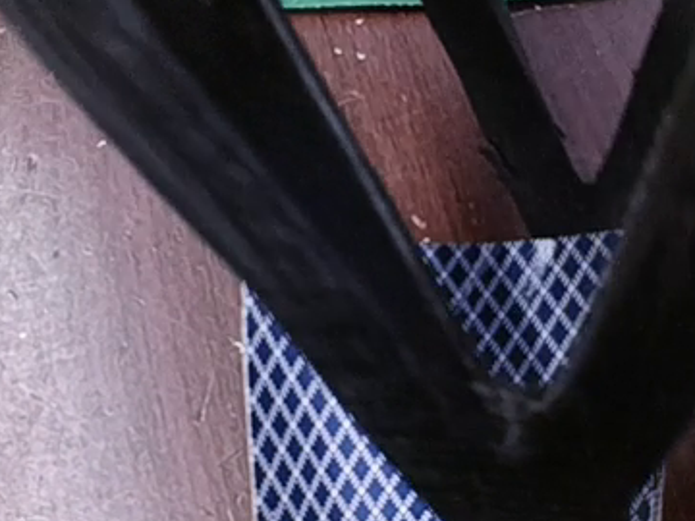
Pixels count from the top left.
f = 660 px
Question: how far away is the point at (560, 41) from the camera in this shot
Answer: Around 142 mm

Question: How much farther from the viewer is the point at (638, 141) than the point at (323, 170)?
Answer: Around 43 mm

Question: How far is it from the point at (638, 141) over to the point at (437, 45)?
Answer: Around 62 mm

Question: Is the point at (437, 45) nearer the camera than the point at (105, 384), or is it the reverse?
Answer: The point at (105, 384)

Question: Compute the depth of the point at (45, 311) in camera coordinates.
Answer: Around 119 mm

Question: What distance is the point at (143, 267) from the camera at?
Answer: Around 122 mm

